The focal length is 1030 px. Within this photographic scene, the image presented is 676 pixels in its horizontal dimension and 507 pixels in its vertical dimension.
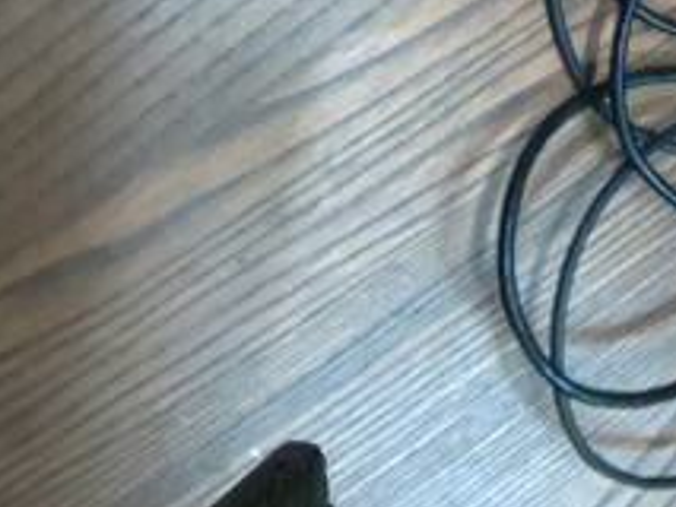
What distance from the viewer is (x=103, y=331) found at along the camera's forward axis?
29.4 centimetres

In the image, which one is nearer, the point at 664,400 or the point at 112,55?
the point at 112,55

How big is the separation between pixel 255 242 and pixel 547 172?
0.09 m

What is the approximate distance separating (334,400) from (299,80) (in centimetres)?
9.5

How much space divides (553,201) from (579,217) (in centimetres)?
1.0

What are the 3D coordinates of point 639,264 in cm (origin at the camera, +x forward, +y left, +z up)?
(32.2, -9.6, -0.4)

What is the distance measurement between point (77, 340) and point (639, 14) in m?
0.18

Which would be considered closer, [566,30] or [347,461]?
[566,30]

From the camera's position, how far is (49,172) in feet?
0.92

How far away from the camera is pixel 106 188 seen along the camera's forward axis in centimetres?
28.3

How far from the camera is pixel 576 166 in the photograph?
1.008 feet

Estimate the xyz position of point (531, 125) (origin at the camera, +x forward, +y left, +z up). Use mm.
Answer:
(300, -57, 38)

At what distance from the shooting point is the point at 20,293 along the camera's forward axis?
0.943 feet

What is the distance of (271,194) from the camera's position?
292 millimetres

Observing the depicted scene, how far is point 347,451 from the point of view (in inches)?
12.59

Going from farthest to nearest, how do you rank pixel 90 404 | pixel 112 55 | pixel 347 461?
pixel 347 461, pixel 90 404, pixel 112 55

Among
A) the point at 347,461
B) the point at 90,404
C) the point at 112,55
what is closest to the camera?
the point at 112,55

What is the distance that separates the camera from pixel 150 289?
0.963ft

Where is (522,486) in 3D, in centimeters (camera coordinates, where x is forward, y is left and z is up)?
(33.6, -6.0, -7.5)

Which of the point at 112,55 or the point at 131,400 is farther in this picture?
the point at 131,400

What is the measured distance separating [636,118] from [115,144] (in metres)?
0.15

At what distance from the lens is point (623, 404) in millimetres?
329

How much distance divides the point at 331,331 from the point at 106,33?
0.336ft
